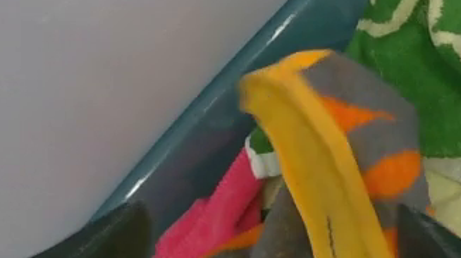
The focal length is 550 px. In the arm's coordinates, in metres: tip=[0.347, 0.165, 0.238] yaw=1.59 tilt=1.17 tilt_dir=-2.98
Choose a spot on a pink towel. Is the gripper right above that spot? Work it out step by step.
Pink towel: pixel (223, 215)
Spot straight below the gripper: (357, 248)
Gap right in the picture ~ -0.098 m
Gap up in the picture ~ 0.028 m
Picture right, in the arm's axes = (cos(yaw), sin(yaw)) = (cos(1.59), sin(1.59)) = (-0.019, 1.000)
Picture up, in the arm's axes = (-sin(yaw), cos(yaw)) = (-1.000, -0.019)
Move = gap right * picture right + gap up * picture up = -0.098 * (-0.019, 1.000) + 0.028 * (-1.000, -0.019) = (-0.026, -0.099) m
Target = tip + move = (0.347, 0.165) + (-0.026, -0.099) = (0.321, 0.066) m
Distance to move = sqrt((-0.026)**2 + (-0.099)**2) = 0.102 m
Lined up (within 0.02 m)? 0.102 >= 0.02, so no
